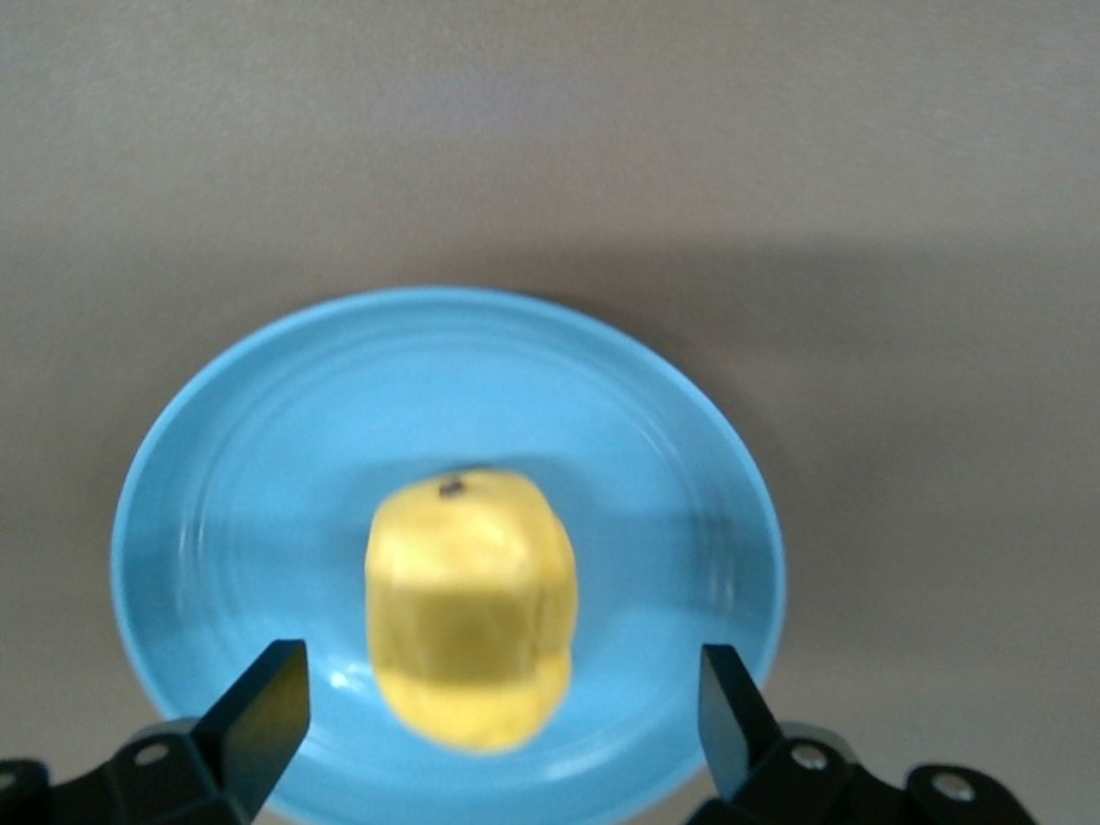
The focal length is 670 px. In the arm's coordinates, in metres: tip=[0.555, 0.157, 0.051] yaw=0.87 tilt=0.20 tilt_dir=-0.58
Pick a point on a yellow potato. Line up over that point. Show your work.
Yellow potato: pixel (471, 571)
Where the gripper would land: (511, 633)
Offset right in the picture ≈ -0.009 m
Offset up in the picture ≈ 0.019 m
Picture right, in the arm's axes = (cos(yaw), sin(yaw)) = (cos(0.87), sin(0.87)) = (0.645, 0.764)
Picture up, in the arm's axes = (-sin(yaw), cos(yaw)) = (-0.764, 0.645)
Move = offset right × picture right + offset up × picture up = -0.009 × (0.645, 0.764) + 0.019 × (-0.764, 0.645) = (-0.020, 0.005) m
Goal = tip + move = (0.555, 0.157) + (-0.020, 0.005) = (0.535, 0.162) m
Distance to move = √((-0.020)² + 0.005²) = 0.021 m
Already lined up (within 0.02 m)? 0.021 ≥ 0.02, so no
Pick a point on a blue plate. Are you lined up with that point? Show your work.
Blue plate: pixel (361, 396)
Where the gripper would land: (511, 633)
Offset right in the picture ≈ -0.042 m
Offset up in the picture ≈ 0.053 m
Picture right, in the arm's axes = (cos(yaw), sin(yaw)) = (cos(0.87), sin(0.87)) = (0.645, 0.764)
Picture up, in the arm's axes = (-sin(yaw), cos(yaw)) = (-0.764, 0.645)
Move = offset right × picture right + offset up × picture up = -0.042 × (0.645, 0.764) + 0.053 × (-0.764, 0.645) = (-0.068, 0.002) m
Goal = tip + move = (0.555, 0.157) + (-0.068, 0.002) = (0.487, 0.159) m
Distance to move = √((-0.068)² + 0.002²) = 0.068 m
Lined up (within 0.02 m)? 0.068 ≥ 0.02, so no
